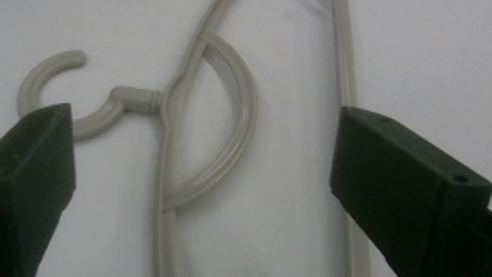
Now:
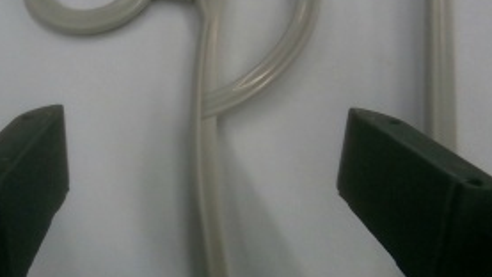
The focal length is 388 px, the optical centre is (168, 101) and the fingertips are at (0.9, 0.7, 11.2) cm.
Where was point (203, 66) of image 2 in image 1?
[165, 167]
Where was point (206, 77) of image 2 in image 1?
[168, 176]
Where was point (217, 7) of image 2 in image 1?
[177, 118]
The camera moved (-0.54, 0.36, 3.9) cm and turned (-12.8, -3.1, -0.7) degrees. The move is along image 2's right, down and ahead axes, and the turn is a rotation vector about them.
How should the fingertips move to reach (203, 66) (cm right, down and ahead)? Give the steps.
In image 1: (165, 167)
Lens distortion: small
Corrected for the turn = (165, 167) rotated by (12.8, 3.1, 0.7) degrees = (186, 80)
Disparity in x = 186 − 203 = -17 px
Pixels from centre = 186 − 168 = 18 px
Depth = (focal length × move right − pixels from centre × move ahead) / disparity = (388 × (-0.54) − 18 × 3.9) / (-17) = (-209.52 − 70.2) / (-17) = -279.72 / (-17) = 16.5 cm
Right of the camera = (x − centre x) × depth / focal length = (203 − 168) × 16.5 / 388 = 1.5 cm
Down from the camera = (y − centre y) × depth / focal length = (66 − 101) × 16.5 / 388 = -1.5 cm
From the fingertips = (right, down, depth) − fingertips = (1.5, -1.5, 16.5) − (0.9, 0.7, 11.2) = (0.6, -2.2, 5.3) cm
Between the fingers? no
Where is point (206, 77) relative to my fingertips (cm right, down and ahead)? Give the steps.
In image 1: (168, 176)
Lens distortion: small
Corrected for the turn = (168, 176) rotated by (12.8, 3.1, 0.7) degrees = (189, 89)
Disparity in x = 189 − 206 = -17 px
Pixels from centre = 189 − 168 = 21 px
Depth = (focal length × move right − pixels from centre × move ahead) / disparity = (388 × (-0.54) − 21 × 3.9) / (-17) = (-209.52 − 81.9) / (-17) = -291.42 / (-17) = 17.1 cm
Right of the camera = (x − centre x) × depth / focal length = (206 − 168) × 17.1 / 388 = 1.7 cm
Down from the camera = (y − centre y) × depth / focal length = (77 − 101) × 17.1 / 388 = -1.1 cm
From the fingertips = (right, down, depth) − fingertips = (1.7, -1.1, 17.1) − (0.9, 0.7, 11.2) = (0.8, -1.8, 5.9) cm
Between the fingers? no
